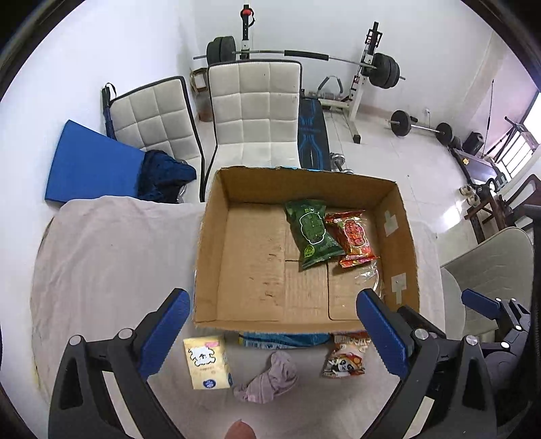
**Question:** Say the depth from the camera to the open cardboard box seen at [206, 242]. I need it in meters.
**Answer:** 0.300 m

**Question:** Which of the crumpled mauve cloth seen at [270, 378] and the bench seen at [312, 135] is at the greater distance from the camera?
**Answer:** The bench

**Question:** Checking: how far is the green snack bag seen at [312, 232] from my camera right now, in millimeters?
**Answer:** 362 mm

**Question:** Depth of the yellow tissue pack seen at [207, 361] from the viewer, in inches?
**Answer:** 10.4 in

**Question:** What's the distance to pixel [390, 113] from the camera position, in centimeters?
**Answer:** 174.0 cm

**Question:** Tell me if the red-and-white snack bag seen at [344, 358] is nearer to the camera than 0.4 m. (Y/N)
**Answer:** Y

